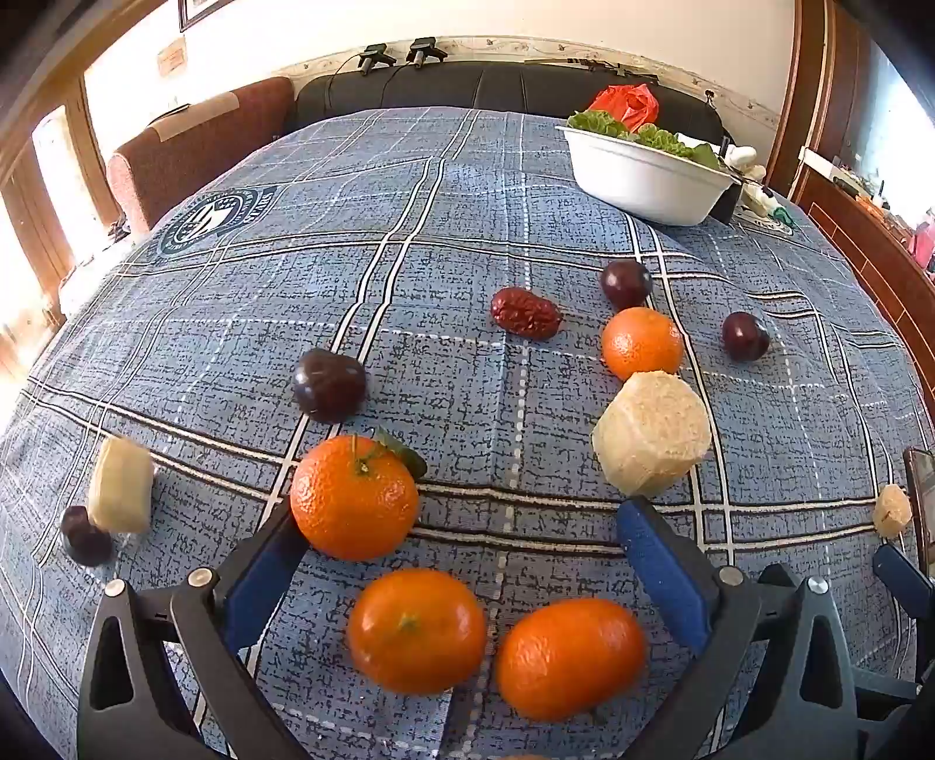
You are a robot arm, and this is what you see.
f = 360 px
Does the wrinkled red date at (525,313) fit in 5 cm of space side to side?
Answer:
Yes.
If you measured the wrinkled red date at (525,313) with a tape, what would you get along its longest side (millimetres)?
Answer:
Around 31 mm, longest side.
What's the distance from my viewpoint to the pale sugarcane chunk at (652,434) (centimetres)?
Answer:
The pale sugarcane chunk at (652,434) sits about 10 cm away.
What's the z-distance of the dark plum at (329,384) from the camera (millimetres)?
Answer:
Somewhere near 124 mm.
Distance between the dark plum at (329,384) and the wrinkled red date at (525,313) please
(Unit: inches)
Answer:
Looks like 3 in.
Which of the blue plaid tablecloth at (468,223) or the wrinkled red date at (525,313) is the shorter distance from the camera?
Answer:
That would be the wrinkled red date.
